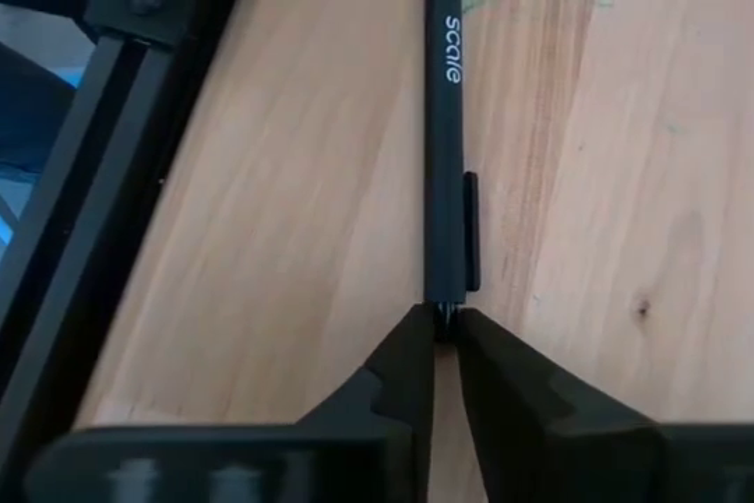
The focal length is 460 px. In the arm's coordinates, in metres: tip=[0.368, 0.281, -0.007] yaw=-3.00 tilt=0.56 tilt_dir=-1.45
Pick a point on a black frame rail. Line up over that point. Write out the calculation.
Black frame rail: pixel (57, 285)
Spot straight below the gripper: (452, 329)
Offset right in the image ~ -0.094 m
Offset up in the image ~ 0.009 m
Image right, in the arm's axes = (cos(yaw), sin(yaw)) = (cos(-3.00), sin(-3.00)) = (-0.990, -0.141)
Image up, in the arm's axes = (-sin(yaw), cos(yaw)) = (0.141, -0.990)
Move = offset right * image right + offset up * image up = -0.094 * (-0.990, -0.141) + 0.009 * (0.141, -0.990) = (0.094, 0.004) m
New position = tip + move = (0.368, 0.281) + (0.094, 0.004) = (0.462, 0.285) m
Distance to move = sqrt(0.094**2 + 0.004**2) = 0.094 m
Already lined up (within 0.02 m)? 0.094 >= 0.02, so no
